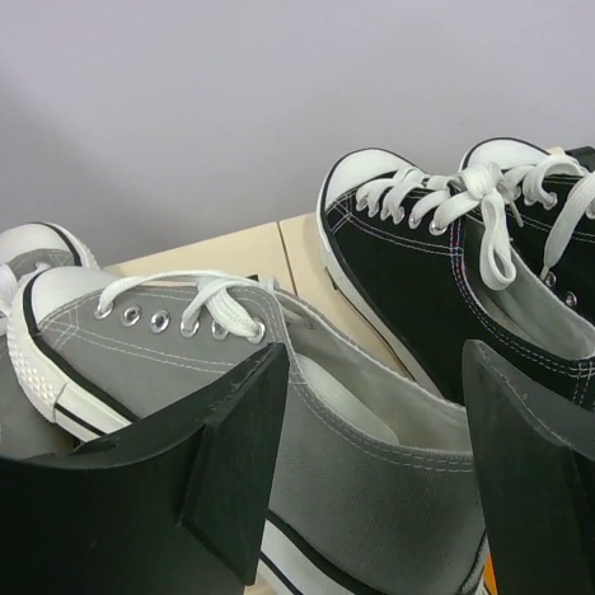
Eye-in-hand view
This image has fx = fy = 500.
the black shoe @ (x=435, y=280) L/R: right
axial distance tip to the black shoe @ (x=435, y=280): 0.068 m
